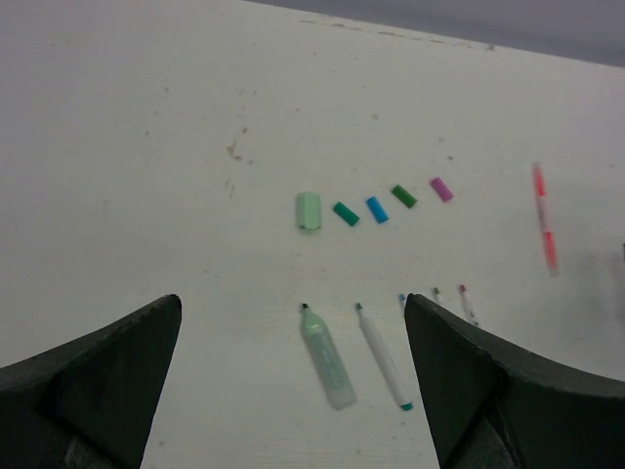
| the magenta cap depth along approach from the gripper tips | 257mm. |
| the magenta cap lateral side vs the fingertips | Right. |
